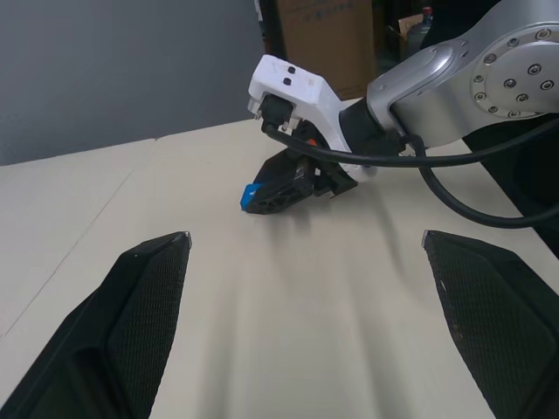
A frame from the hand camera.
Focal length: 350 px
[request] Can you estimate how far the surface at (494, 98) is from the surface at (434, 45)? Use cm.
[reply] approximately 5.4 centimeters
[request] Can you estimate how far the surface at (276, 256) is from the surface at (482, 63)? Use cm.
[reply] approximately 18.6 centimeters
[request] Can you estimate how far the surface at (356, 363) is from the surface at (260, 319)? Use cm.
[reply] approximately 6.9 centimeters
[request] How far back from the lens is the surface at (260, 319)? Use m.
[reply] approximately 0.230 meters
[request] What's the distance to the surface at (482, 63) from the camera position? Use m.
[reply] approximately 0.181 meters
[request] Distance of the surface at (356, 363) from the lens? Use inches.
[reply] approximately 7.4 inches
